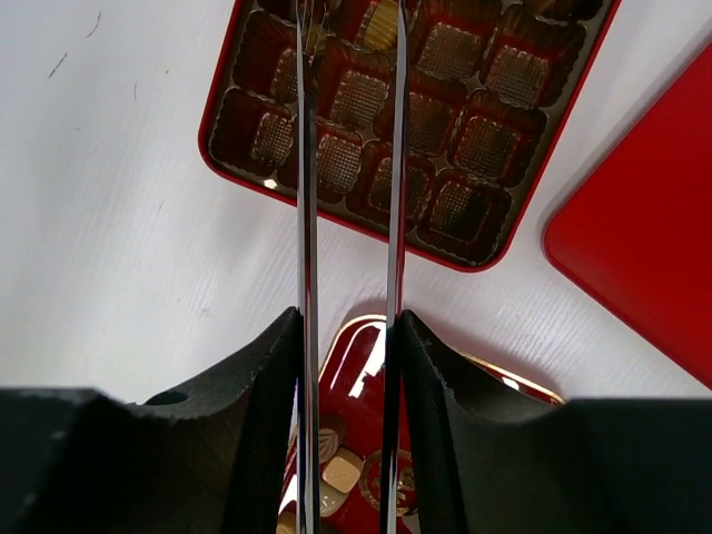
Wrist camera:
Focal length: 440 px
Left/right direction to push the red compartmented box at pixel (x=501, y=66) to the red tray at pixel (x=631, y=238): right.
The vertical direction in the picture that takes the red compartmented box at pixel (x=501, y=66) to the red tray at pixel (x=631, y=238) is down.
